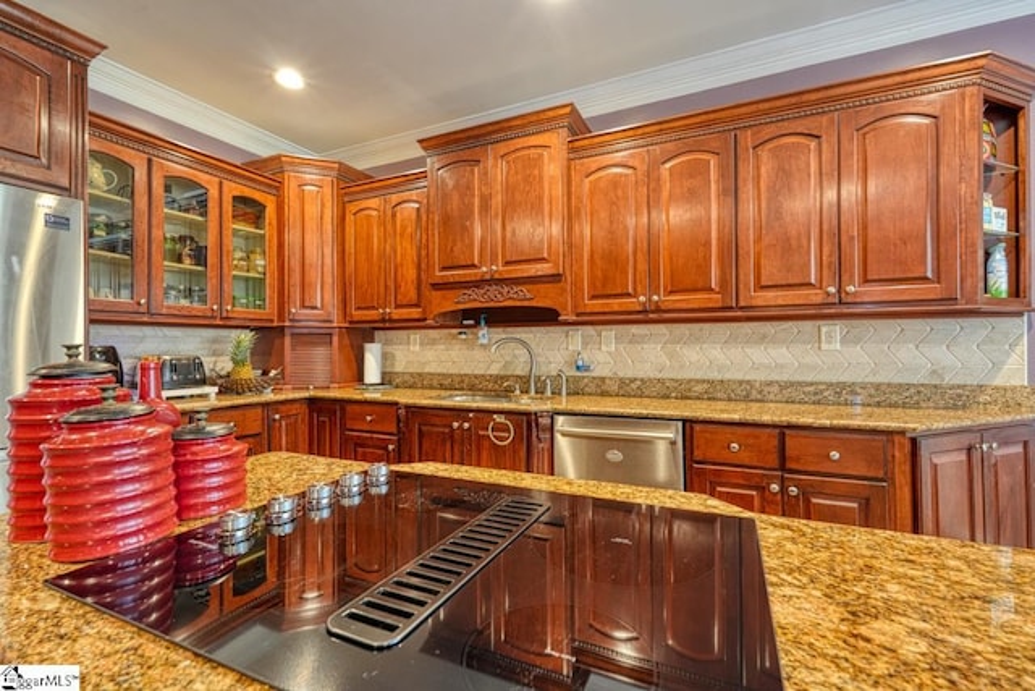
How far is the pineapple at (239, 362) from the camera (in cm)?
316.8
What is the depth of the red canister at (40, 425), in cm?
76.7
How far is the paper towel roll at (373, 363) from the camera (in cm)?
365.6
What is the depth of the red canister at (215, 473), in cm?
87.9
